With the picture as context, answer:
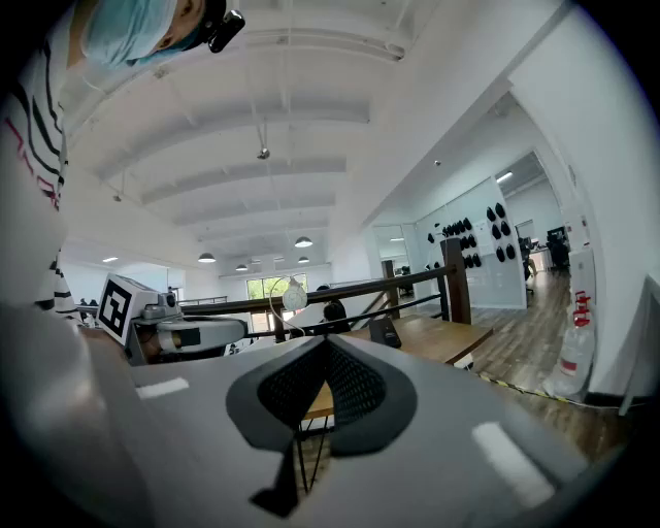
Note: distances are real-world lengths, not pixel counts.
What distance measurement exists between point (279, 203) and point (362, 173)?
276.1 centimetres

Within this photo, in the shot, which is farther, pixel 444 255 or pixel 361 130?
pixel 361 130

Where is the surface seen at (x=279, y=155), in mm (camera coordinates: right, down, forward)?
(-1038, -2346, 3010)

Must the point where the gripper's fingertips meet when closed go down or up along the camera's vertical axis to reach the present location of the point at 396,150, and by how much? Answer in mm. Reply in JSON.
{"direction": "up", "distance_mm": 1594}

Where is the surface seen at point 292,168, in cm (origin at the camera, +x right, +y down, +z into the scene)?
(-84.3, -226.0, 346.2)

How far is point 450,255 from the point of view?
1.371 metres

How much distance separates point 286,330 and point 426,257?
14.163 ft

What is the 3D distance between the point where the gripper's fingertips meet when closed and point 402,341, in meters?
0.772

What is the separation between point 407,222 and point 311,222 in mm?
3355

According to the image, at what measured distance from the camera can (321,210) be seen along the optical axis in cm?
522.7

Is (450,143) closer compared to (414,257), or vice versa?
(450,143)

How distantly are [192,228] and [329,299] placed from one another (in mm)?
5785

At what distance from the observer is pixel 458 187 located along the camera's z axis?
8.536ft

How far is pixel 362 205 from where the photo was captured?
318.1 centimetres

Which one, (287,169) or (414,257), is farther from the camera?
(414,257)

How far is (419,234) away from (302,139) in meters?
3.887

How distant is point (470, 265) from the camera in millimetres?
2783

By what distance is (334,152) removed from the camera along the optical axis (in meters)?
3.208

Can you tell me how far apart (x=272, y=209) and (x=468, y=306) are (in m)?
5.250

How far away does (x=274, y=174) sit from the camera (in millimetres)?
3430

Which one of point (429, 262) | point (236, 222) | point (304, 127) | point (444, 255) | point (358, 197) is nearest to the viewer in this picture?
point (444, 255)

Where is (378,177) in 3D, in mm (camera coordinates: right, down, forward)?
(882, -1402, 2390)

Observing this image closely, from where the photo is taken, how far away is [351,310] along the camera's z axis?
8.481ft

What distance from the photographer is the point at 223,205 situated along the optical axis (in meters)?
4.081

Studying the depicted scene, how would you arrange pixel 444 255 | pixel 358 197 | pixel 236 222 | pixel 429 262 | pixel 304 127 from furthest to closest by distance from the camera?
pixel 236 222 > pixel 429 262 > pixel 358 197 > pixel 304 127 > pixel 444 255

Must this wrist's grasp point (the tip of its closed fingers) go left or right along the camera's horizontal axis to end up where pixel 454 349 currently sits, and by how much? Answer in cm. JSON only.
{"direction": "right", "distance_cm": 50.8}

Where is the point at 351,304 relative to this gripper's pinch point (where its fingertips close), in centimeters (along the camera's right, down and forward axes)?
(43.0, 71.3, 253.2)
